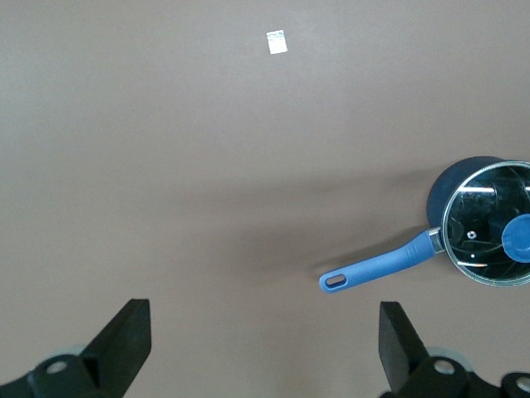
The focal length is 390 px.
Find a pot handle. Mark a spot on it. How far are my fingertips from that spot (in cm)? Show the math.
Where the fingertips would meet: pixel (266, 308), depth ≈ 16.4 cm
Pot handle: pixel (424, 247), depth ≈ 51.6 cm
Ahead = object depth - fingertip depth = 51.6 - 16.4 = 35.2 cm
Right of the fingertips ≈ 18.8 cm
Down from the fingertips ≈ 5.1 cm
Distance = sqrt(ahead^2 + right^2 + down^2) = sqrt(35.2^2 + 18.8^2 + 5.1^2) = 40.2 cm
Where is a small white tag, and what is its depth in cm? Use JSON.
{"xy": [278, 44], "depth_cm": 55.7}
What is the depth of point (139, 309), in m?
0.14
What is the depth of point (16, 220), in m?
0.61
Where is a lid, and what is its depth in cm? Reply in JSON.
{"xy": [506, 230], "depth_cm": 46.0}
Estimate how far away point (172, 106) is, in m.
0.57
